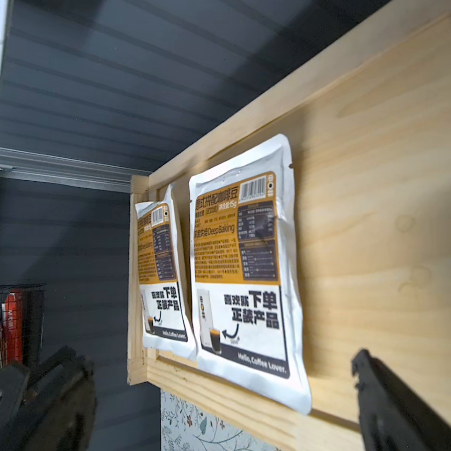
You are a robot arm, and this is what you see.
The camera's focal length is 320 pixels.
[request] How far is the bag at (247, 325) from me, looking through this camera?
[reply] around 173 millimetres
[request] To get my fingers lined up with the bag at (247, 325), which way and how far do I move sideways?
[reply] 9 millimetres to the right
